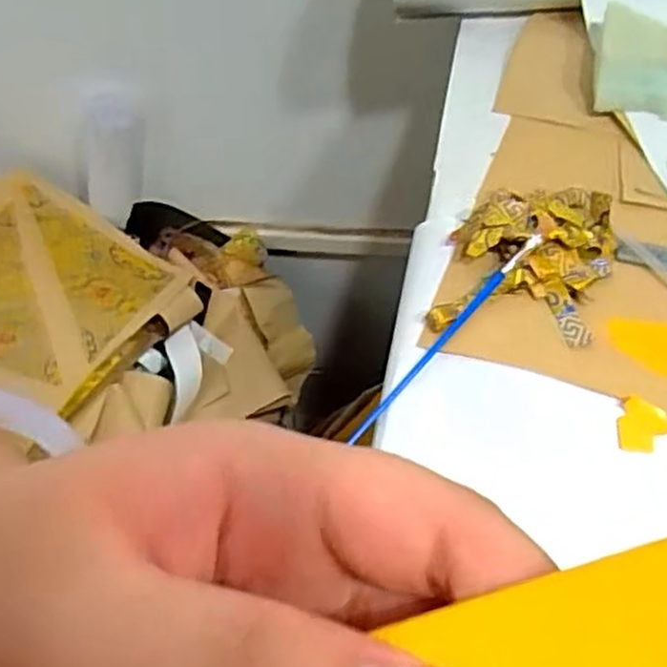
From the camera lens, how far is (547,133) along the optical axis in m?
0.457

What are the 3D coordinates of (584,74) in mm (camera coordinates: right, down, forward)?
(156, -161, 458)

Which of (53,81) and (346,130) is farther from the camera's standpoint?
(346,130)

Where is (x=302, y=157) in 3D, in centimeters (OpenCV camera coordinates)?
(-3.0, -18.5, 81.1)

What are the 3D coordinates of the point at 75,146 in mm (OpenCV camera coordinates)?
(-252, -186, 792)

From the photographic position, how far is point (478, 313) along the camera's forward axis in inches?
14.69

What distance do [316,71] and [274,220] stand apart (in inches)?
8.32

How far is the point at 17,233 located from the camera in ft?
2.760

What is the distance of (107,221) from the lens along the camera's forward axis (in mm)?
868

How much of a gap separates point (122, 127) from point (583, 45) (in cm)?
46.9

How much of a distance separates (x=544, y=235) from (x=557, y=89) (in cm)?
13.8

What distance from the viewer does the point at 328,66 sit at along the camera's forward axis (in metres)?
0.697

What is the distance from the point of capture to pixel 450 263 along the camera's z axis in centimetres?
39.8

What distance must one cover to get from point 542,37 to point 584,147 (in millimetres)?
107

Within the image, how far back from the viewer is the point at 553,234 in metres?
0.385

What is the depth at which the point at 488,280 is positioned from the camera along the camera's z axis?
0.375 m

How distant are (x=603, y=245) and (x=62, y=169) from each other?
62.2 centimetres

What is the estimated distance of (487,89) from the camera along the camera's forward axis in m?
0.474

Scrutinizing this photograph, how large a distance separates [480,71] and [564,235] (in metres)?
0.159
